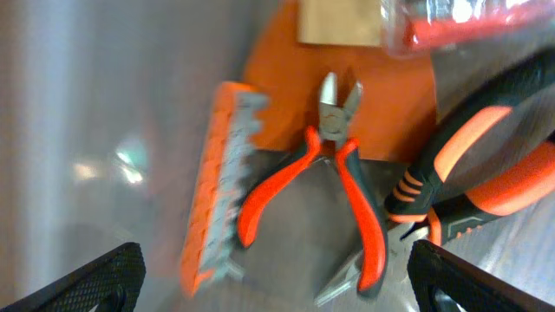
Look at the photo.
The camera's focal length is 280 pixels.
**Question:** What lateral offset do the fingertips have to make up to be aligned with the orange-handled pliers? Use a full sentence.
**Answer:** Compared with the fingertips, the orange-handled pliers sit off to the side by 28 mm right.

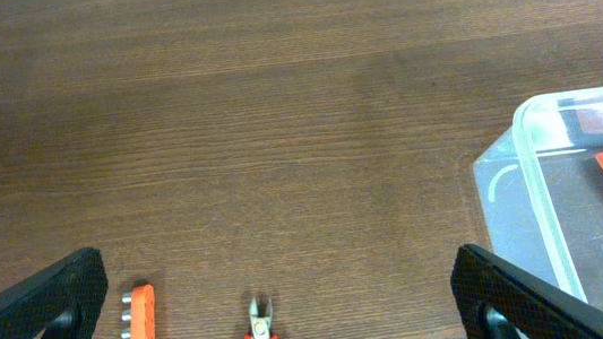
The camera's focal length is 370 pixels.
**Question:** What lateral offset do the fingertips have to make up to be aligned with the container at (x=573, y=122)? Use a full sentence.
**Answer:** Compared with the fingertips, the container sits off to the side by 198 mm right.

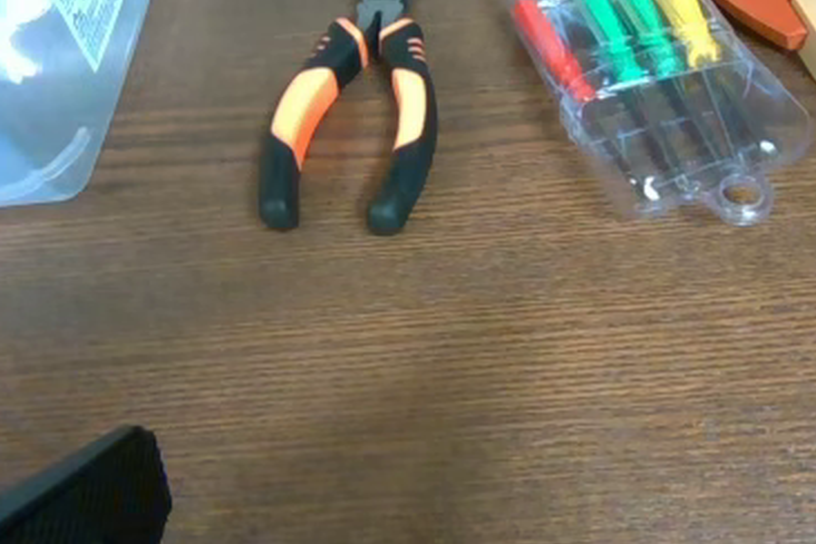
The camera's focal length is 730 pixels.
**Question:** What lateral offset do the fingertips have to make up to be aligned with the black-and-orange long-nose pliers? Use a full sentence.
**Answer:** Compared with the fingertips, the black-and-orange long-nose pliers sit off to the side by 45 mm left.

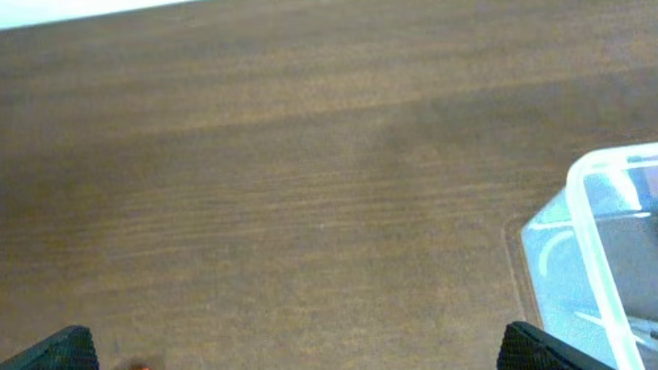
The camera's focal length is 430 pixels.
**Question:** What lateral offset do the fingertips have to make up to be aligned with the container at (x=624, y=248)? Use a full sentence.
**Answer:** Compared with the fingertips, the container sits off to the side by 225 mm right.

